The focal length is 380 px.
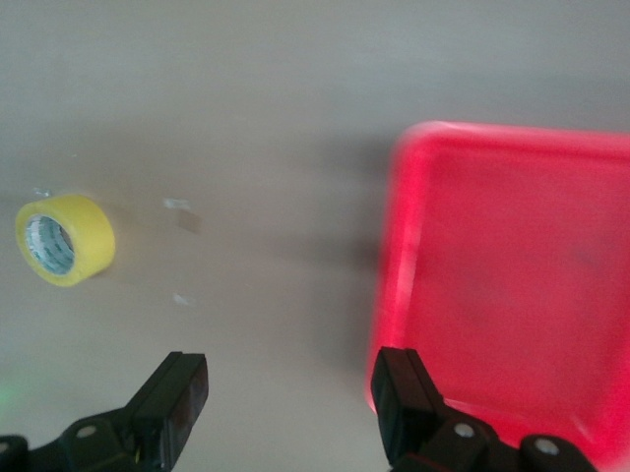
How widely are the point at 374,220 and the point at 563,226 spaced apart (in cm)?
17.2

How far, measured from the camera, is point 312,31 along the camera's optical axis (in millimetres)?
351

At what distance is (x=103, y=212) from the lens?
1.601 ft

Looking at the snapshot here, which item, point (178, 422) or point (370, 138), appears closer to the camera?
point (178, 422)

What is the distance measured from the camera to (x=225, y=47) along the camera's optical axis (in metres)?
0.377

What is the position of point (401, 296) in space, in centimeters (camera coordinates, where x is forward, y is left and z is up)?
(40.7, -8.9, -6.3)

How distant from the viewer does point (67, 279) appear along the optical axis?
1.566 ft

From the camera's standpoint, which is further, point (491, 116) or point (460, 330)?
point (460, 330)

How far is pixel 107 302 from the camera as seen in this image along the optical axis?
0.539 m

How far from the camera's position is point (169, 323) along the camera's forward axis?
0.518 m

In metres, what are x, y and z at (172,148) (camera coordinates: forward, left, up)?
(0.431, 0.164, 0.101)

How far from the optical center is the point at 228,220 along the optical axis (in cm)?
44.0

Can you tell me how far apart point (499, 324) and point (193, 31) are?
1.415 feet

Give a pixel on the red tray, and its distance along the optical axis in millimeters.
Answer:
[511,285], 374 millimeters

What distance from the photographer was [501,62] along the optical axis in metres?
0.317

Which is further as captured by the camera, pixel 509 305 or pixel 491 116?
pixel 509 305

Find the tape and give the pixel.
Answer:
[64, 240]

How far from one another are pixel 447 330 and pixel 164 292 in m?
0.355

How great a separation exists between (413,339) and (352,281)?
94mm
